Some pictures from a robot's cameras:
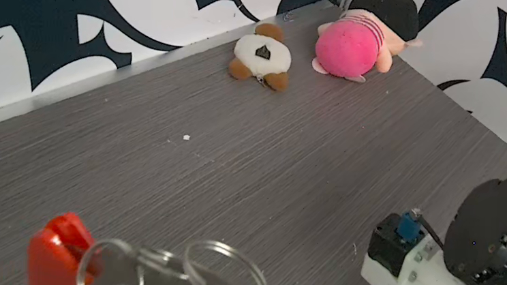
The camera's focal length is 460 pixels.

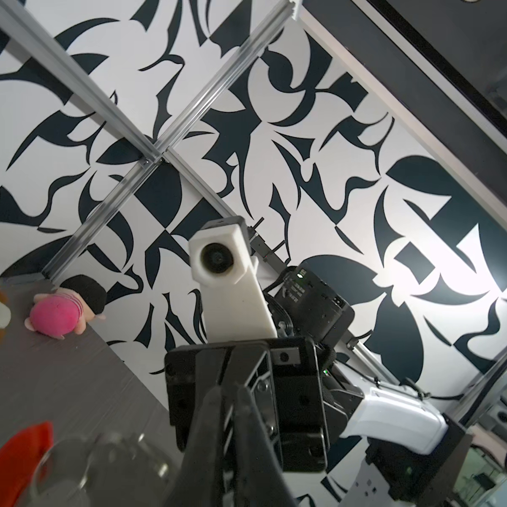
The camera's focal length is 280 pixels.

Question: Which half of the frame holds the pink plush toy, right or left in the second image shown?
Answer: Left.

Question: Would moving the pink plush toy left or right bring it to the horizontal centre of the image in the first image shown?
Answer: Left.

